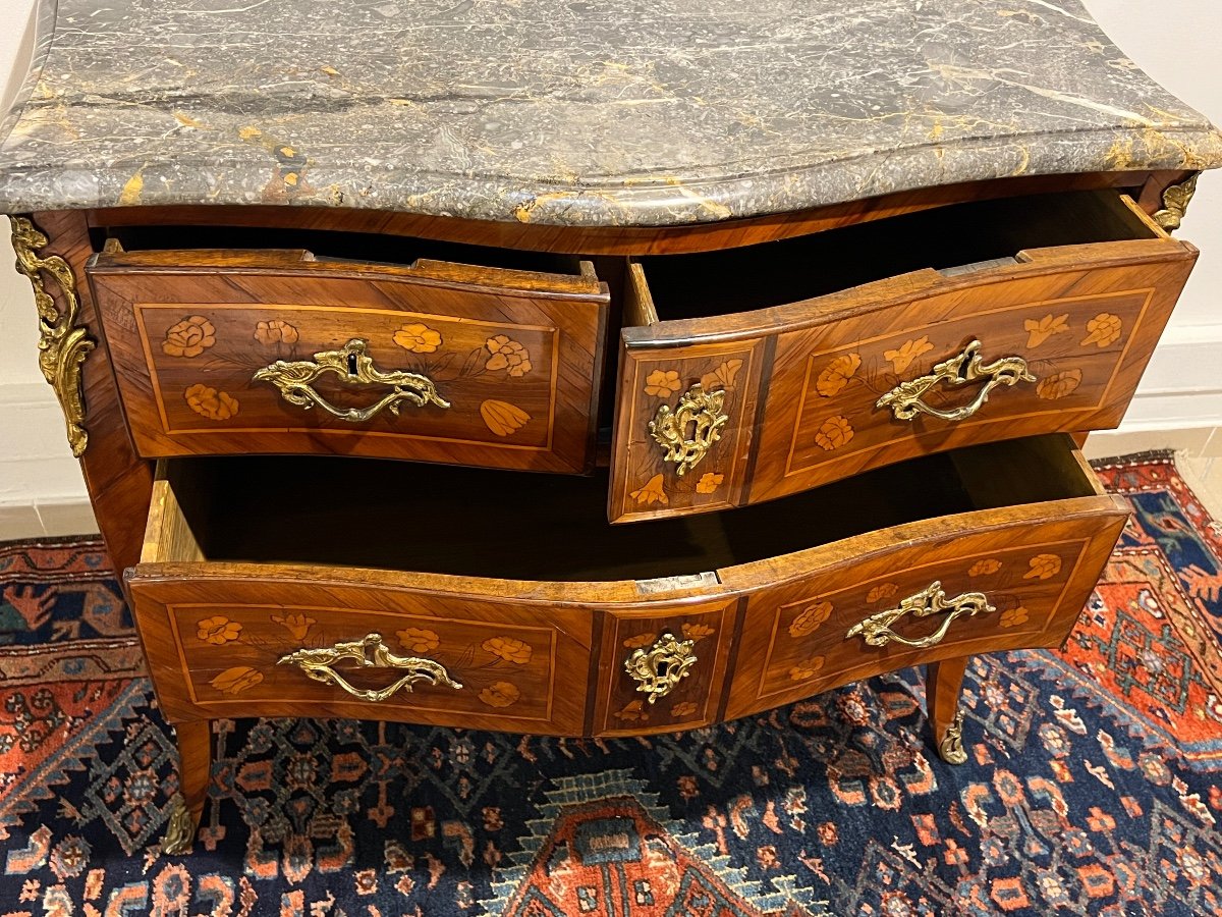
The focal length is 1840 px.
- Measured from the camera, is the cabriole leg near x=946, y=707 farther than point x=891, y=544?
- yes
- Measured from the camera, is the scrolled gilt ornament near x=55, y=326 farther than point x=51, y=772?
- no
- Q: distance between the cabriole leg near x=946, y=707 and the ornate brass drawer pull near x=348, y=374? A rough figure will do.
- 0.8 m
